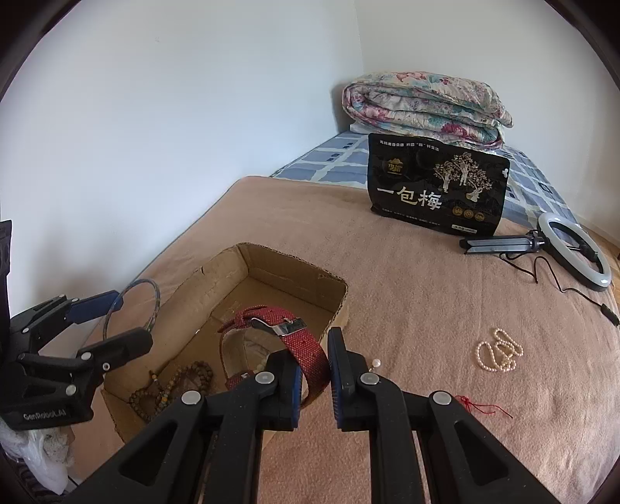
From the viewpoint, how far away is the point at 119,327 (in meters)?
0.29

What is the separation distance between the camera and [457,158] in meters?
0.28

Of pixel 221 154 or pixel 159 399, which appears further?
pixel 221 154

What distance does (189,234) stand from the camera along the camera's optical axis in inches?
17.66

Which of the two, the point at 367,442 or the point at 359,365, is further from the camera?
the point at 367,442

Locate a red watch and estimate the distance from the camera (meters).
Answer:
(306, 349), 0.091 meters

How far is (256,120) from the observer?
0.56m

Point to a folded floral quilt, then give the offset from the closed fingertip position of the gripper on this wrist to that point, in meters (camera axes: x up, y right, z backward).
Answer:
(426, 105), offset (0.709, 0.470, -0.594)

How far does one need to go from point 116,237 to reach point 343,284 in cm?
41.6

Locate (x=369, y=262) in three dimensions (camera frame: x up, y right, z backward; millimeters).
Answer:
(10, 82, -338)

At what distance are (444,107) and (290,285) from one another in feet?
3.16

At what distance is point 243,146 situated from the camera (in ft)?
1.82

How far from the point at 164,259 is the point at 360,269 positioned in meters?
0.36

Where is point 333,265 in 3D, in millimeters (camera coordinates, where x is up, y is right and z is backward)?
(6, 31, -340)

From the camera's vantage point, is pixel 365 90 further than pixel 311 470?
Yes

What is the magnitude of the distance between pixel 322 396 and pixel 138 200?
1.484 feet

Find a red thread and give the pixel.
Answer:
[465, 402]

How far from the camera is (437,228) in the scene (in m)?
0.37

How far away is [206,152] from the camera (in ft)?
1.52

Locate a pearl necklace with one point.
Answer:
(500,351)

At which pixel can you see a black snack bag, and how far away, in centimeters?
(438,194), 33.2 centimeters

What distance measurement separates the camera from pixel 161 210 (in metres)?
0.41
